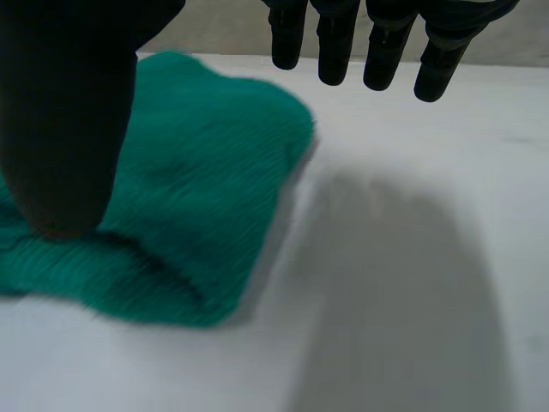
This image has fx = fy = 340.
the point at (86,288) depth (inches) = 5.1
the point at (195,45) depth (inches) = 30.4
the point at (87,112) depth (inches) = 2.7
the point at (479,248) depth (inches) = 6.2
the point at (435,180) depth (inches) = 8.3
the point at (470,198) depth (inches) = 7.6
